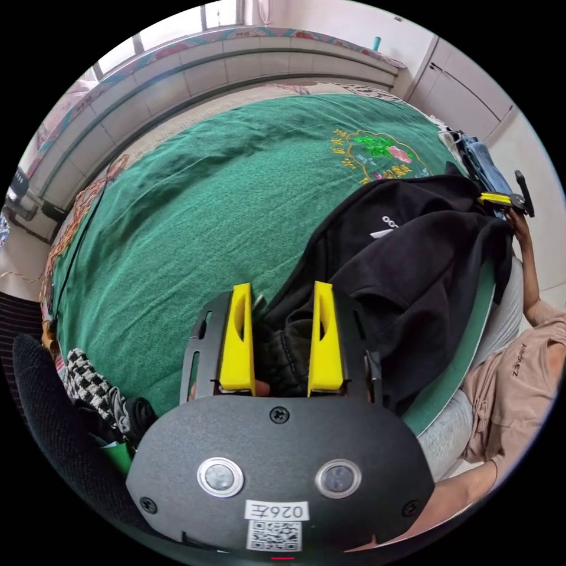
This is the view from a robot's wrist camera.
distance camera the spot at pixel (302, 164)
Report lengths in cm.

30.6 cm

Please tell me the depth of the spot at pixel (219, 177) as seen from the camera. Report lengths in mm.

297 mm

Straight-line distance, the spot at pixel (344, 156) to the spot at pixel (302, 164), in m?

0.124 m

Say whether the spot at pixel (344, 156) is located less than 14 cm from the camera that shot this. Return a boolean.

False

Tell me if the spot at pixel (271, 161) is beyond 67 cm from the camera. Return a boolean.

False

